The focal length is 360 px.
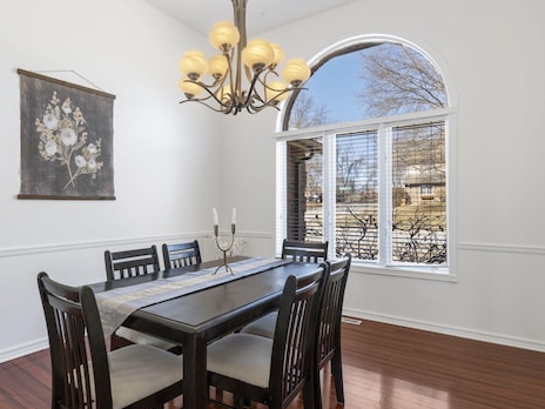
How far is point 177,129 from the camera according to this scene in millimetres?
4185

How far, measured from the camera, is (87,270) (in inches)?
124

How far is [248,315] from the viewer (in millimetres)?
1665

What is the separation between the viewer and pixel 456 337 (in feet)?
11.2

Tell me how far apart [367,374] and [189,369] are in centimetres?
171

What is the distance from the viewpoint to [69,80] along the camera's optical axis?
3.00m

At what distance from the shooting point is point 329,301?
6.46 feet

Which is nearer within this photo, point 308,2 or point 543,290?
point 543,290

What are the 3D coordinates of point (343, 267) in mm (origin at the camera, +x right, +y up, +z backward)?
(382, -349, -2017)

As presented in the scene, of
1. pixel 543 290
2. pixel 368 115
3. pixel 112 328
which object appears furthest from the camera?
pixel 368 115

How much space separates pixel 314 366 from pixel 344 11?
3.69 meters

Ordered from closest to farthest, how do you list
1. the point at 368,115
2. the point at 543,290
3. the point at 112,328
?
the point at 112,328 < the point at 543,290 < the point at 368,115

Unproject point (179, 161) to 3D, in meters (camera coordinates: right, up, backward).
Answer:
(-1.13, 0.51, -4.19)

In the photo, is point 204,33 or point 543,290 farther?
point 204,33

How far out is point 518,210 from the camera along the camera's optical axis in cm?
325

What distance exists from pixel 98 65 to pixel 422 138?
10.5 ft

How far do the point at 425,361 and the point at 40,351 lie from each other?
10.2ft

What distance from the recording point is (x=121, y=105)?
11.4 feet

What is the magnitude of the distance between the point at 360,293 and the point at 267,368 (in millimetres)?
2492

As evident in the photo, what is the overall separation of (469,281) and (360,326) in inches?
41.5

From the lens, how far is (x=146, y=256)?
2.54 metres

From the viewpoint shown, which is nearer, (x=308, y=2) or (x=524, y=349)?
(x=524, y=349)

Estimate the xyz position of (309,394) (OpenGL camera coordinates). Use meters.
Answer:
(0.18, -0.96, -1.80)
